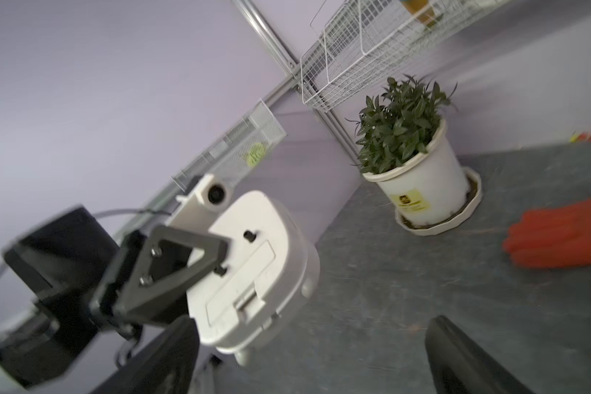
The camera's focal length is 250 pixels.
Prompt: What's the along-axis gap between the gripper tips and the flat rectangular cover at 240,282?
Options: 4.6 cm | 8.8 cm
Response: 4.6 cm

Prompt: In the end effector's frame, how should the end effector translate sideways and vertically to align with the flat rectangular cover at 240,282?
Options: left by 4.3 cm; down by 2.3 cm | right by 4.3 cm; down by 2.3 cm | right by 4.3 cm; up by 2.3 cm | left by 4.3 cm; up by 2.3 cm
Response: left by 4.3 cm; down by 2.3 cm

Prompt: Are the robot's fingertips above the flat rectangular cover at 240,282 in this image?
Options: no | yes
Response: no

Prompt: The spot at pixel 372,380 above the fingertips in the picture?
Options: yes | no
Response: no

